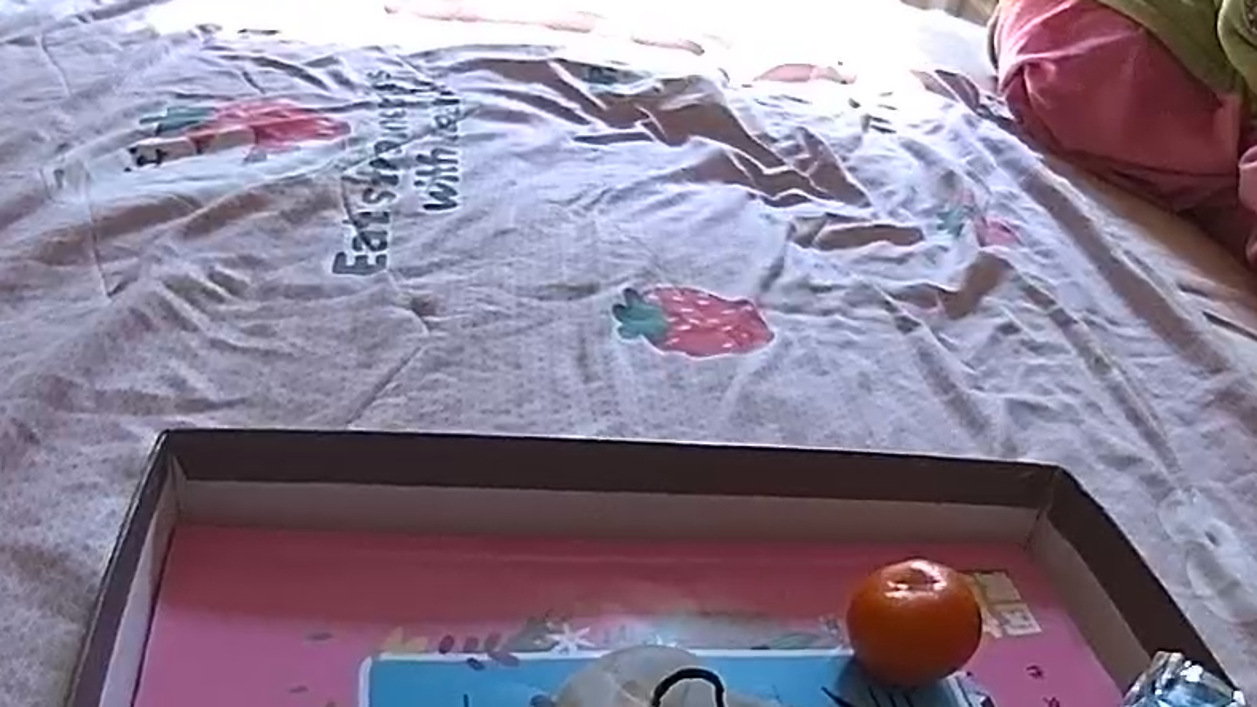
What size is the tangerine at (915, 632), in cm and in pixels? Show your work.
Actual size ≈ 3.7 cm
Endpoints: (915, 559), (915, 690)
Apparent size = 690 − 559 = 131 px
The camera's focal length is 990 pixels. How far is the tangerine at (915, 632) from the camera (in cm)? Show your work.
Depth = focal length × actual size / apparent size = 990 × 3.7 / 131 = 28.0 cm
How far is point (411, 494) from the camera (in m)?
0.29
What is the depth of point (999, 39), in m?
0.93
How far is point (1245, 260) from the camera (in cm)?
71.0
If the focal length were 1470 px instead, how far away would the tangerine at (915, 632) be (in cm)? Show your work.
Depth = focal length × actual size / apparent size = 1470 × 3.7 / 131 = 41.5 cm
